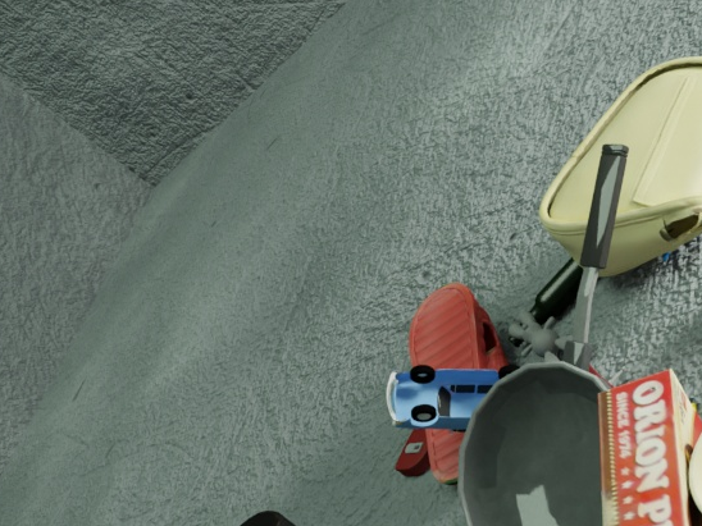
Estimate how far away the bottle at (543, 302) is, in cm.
120.2
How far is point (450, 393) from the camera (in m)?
1.083
